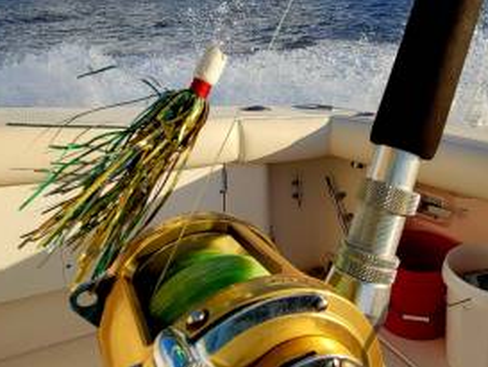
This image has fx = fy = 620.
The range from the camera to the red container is 5.1 ft.
